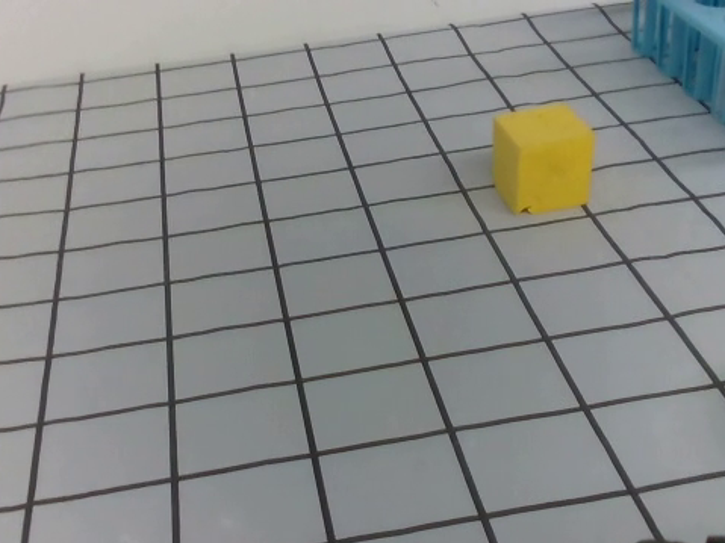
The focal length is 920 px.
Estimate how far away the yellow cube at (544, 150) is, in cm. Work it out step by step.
Actual size ≈ 5.0 cm
Opposite edges: (544, 108), (544, 210)
Size in the image = 210 - 108 = 102 px
Distance from the camera = focal length * actual size / size in the image = 920 * 5.0 / 102 = 45.1 cm
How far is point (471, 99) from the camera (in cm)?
57.2
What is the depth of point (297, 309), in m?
0.413
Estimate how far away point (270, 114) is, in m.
0.580
